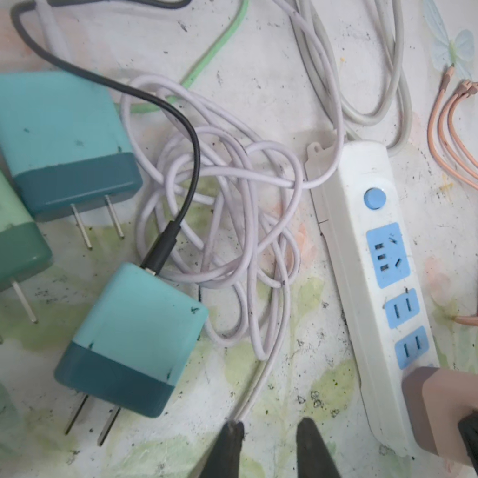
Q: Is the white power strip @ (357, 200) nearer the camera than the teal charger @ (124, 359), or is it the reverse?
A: the teal charger
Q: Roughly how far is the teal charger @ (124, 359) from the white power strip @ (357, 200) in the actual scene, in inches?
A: 5.7 in
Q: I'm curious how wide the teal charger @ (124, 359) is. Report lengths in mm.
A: 39 mm
